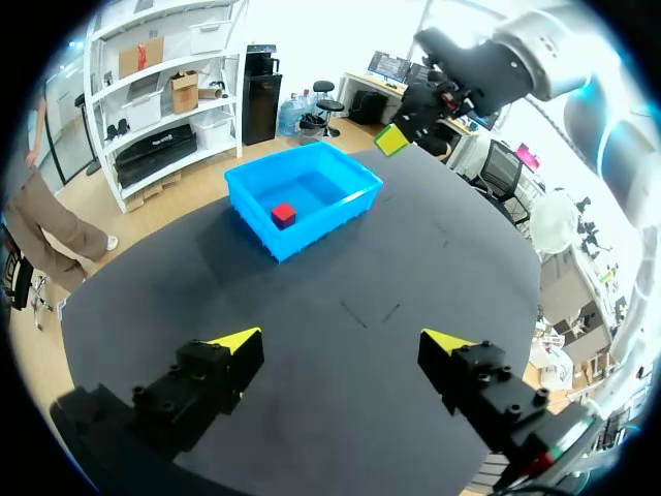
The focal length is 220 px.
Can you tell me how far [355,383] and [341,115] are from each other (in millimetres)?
3031

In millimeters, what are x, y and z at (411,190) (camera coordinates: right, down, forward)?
(180, -157, 515)

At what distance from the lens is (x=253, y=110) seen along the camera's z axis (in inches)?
57.18

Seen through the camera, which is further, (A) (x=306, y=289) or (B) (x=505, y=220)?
(B) (x=505, y=220)

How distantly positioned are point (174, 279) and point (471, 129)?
2671mm

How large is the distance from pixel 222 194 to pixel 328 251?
4.297 ft

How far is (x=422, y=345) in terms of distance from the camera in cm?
10.3

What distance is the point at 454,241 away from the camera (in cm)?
44.2

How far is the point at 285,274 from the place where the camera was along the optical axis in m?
0.302

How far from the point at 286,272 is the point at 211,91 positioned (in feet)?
5.293

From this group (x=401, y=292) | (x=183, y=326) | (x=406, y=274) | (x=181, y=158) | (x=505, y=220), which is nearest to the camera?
(x=183, y=326)

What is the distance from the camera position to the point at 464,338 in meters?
0.302

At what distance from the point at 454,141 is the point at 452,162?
0.285m

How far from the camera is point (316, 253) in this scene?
1.098 feet

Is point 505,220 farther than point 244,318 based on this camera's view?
Yes

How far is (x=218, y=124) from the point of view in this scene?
1244mm

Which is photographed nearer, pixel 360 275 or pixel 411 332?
pixel 411 332

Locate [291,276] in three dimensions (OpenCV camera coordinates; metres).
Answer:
(-0.069, 0.033, 0.302)

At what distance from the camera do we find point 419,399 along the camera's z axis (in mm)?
233

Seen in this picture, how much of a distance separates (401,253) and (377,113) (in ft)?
9.683

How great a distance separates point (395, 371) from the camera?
25.3 centimetres

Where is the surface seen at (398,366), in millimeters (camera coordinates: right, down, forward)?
(78, 153, 258)

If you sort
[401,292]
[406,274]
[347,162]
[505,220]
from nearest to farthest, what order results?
1. [401,292]
2. [406,274]
3. [347,162]
4. [505,220]
